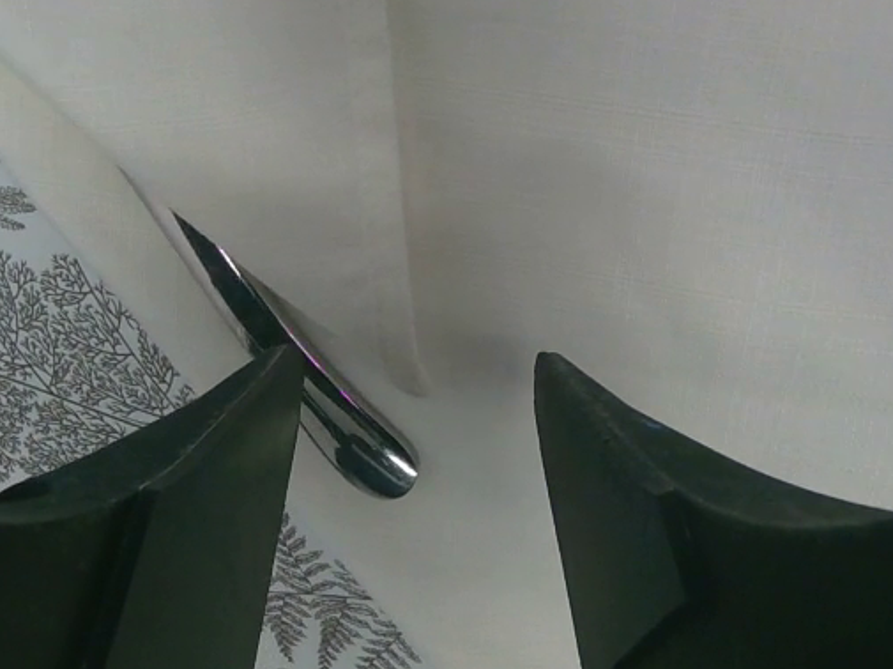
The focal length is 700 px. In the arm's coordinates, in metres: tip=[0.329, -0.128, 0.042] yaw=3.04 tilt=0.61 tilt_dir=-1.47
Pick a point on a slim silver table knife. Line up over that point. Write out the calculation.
Slim silver table knife: pixel (370, 453)
Where the gripper would land: (428, 333)
Gap right in the image ≈ -0.016 m
Gap up in the image ≈ -0.034 m
Image right, in the arm's axes = (cos(yaw), sin(yaw)) = (cos(3.04), sin(3.04)) = (-0.995, 0.101)
Image up, in the arm's axes = (-sin(yaw), cos(yaw)) = (-0.101, -0.995)
Move = gap right * image right + gap up * image up = -0.016 * (-0.995, 0.101) + (-0.034) * (-0.101, -0.995) = (0.019, 0.032) m
Goal = tip + move = (0.329, -0.128) + (0.019, 0.032) = (0.348, -0.096) m
Distance to move = sqrt(0.019^2 + 0.032^2) = 0.037 m
Lined up to begin with (within 0.02 m)? 0.037 >= 0.02, so no
